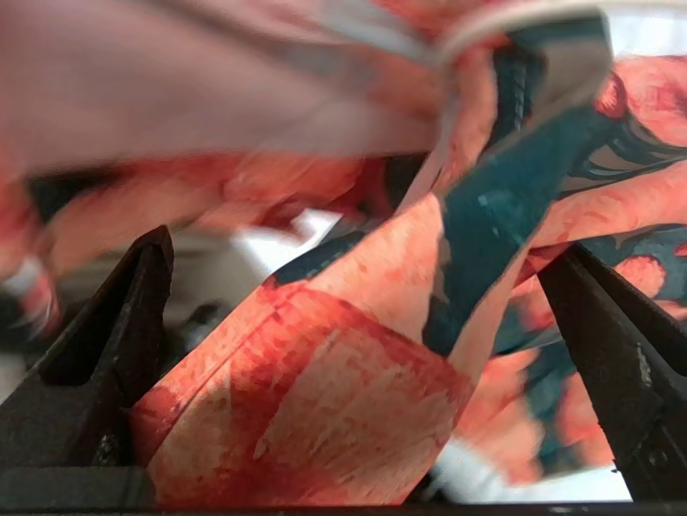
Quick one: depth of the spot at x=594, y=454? Approx. 35.0 cm.
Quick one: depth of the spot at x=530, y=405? Approx. 38.3 cm.
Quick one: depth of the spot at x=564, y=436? Approx. 36.4 cm.
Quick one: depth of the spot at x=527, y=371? Approx. 39.0 cm.
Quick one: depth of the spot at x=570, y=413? Approx. 36.3 cm.
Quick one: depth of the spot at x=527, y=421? Approx. 38.3 cm.
